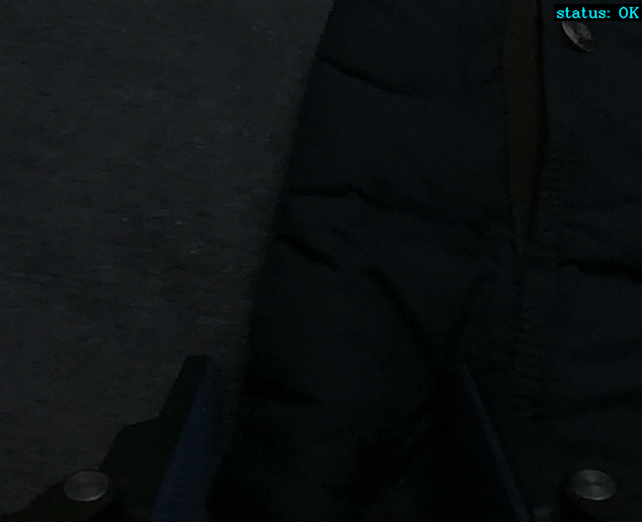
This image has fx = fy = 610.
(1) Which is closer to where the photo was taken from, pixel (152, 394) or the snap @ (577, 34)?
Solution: pixel (152, 394)
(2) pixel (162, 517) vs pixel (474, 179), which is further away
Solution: pixel (474, 179)
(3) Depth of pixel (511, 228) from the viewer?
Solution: 13.5 centimeters
